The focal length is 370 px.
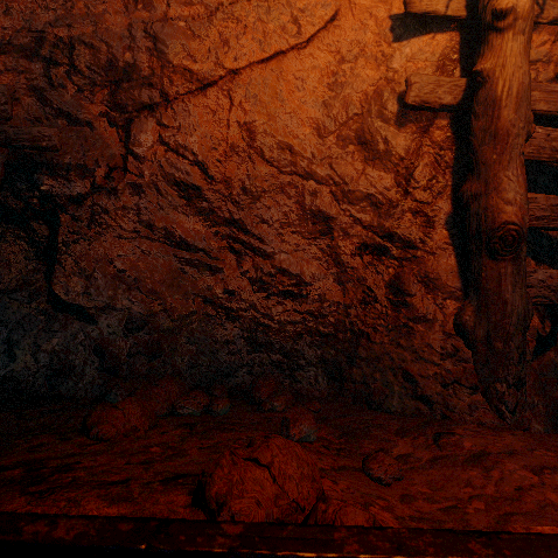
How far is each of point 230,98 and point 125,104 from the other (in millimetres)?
830

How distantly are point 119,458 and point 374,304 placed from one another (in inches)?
78.1

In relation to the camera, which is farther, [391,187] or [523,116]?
[391,187]

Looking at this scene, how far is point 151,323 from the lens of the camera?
8.80 feet

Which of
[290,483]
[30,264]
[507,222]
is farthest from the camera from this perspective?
[30,264]

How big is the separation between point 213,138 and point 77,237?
1.26 m

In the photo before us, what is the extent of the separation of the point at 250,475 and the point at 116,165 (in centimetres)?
249

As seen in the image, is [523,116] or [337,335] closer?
[523,116]

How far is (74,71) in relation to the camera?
270 cm

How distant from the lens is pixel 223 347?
2.94m

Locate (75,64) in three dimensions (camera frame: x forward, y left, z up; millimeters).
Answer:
(2698, 1588, 1668)

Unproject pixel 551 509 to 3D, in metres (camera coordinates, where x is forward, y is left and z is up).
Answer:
(1.53, -1.01, -0.86)

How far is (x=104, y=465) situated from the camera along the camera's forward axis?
1318 mm

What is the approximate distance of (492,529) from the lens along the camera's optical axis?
4.57ft

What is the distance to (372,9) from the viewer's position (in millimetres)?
2946

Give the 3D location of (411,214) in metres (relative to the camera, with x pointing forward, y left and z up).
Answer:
(2.77, -0.96, 0.48)

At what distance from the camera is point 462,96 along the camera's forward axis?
266cm

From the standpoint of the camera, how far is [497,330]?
2.33m

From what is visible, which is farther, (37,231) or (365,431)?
(37,231)

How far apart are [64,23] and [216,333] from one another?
2.70 metres

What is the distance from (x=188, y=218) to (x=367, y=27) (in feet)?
6.92

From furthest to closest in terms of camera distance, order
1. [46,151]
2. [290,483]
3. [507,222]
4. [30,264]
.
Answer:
[30,264] → [46,151] → [507,222] → [290,483]

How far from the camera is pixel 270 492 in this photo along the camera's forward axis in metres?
1.06
